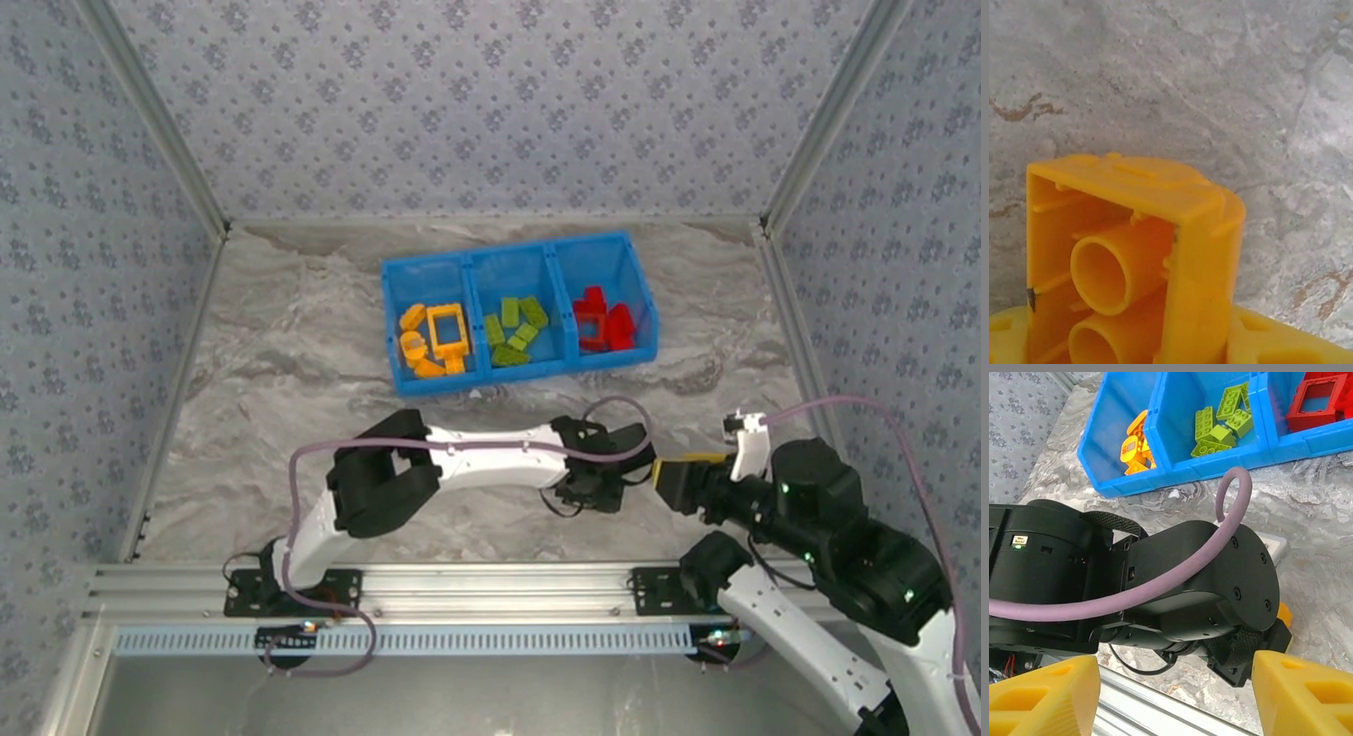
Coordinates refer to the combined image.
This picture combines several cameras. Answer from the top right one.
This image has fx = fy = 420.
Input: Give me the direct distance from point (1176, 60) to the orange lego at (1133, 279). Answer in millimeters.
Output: 45 mm
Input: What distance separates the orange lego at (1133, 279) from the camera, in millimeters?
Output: 64 mm
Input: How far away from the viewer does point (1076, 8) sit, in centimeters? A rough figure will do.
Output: 8 cm
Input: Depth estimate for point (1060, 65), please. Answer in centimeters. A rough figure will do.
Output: 8 cm
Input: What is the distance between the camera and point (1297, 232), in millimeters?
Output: 107 mm
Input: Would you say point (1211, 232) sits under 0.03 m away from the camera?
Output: No
